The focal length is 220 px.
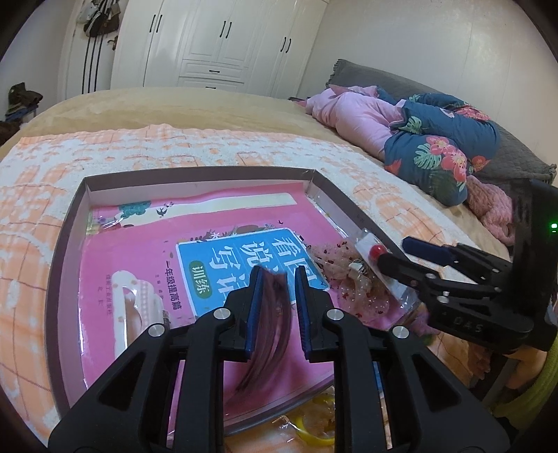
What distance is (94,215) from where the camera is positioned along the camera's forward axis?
0.529 feet

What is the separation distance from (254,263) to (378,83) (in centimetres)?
189.6

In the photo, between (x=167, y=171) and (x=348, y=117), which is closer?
(x=167, y=171)

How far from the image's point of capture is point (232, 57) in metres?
1.88

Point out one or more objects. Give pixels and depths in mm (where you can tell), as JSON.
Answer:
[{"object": "shallow brown-rimmed box", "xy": [72, 223]}, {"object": "sheer speckled scrunchie", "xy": [335, 265], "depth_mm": 186}, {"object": "dark maroon hair clip", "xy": [272, 324]}, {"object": "pink book", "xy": [133, 258], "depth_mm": 148}]

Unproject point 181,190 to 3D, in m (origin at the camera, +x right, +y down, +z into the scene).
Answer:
(-0.109, -0.035, 0.221)

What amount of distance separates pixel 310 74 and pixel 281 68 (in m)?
0.39

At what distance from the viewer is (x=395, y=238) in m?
0.29

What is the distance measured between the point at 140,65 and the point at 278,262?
100.19 inches

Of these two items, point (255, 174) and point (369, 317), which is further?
point (255, 174)

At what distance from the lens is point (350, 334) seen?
2.50 inches

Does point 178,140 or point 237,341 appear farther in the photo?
point 178,140

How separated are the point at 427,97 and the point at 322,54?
1.94 meters

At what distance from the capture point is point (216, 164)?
0.31 m

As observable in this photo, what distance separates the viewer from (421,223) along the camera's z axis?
1.211ft

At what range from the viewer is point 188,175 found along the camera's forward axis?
0.715 feet

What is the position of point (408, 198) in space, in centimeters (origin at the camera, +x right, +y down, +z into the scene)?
(32.1, -5.8, 45.9)

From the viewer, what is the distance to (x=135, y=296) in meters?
0.10
